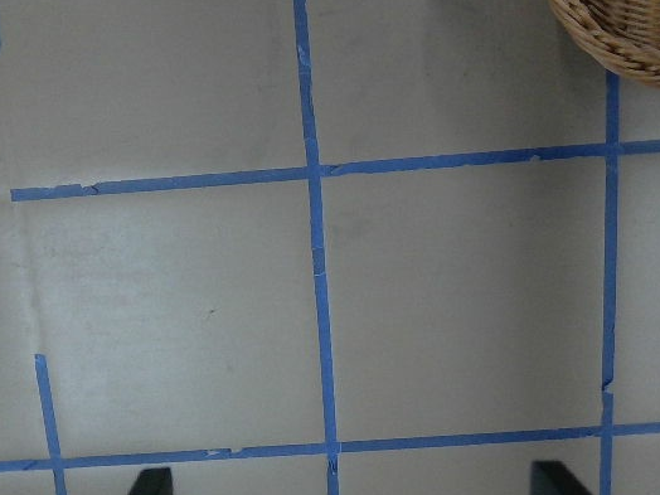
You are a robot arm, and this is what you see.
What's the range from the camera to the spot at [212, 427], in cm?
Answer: 50.3
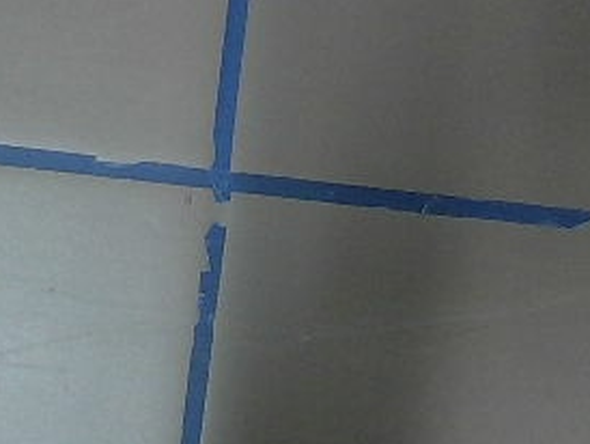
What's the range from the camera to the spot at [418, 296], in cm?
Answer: 51.0
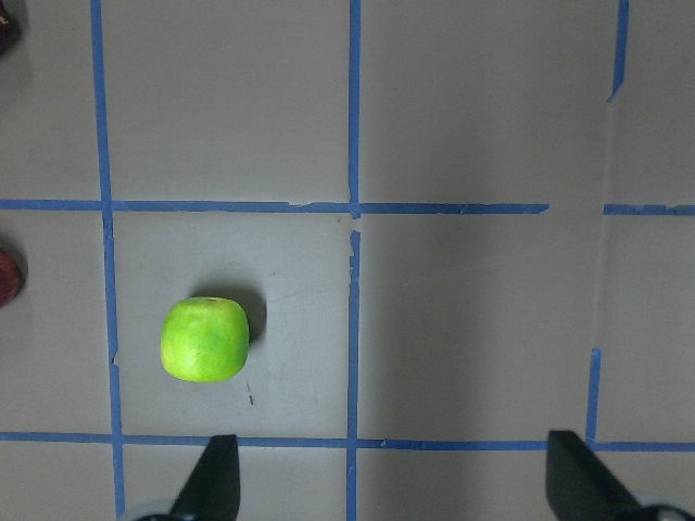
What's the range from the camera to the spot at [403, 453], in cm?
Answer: 51.4
